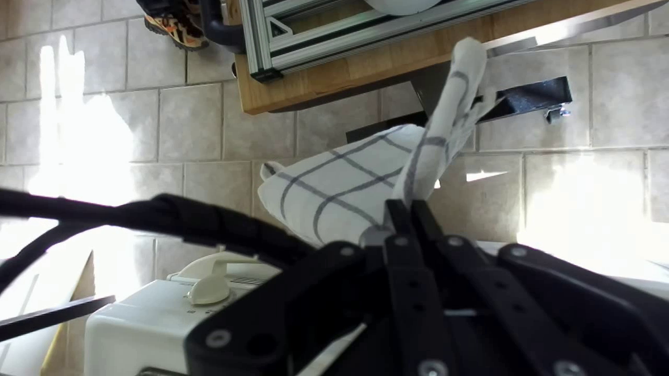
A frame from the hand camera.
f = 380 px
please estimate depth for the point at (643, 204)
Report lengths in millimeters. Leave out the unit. 1052
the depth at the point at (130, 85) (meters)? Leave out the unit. 1.595
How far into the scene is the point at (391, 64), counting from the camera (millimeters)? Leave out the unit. 535
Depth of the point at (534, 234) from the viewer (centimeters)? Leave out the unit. 113.2
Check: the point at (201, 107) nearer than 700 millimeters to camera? No.
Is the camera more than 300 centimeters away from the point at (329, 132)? No.
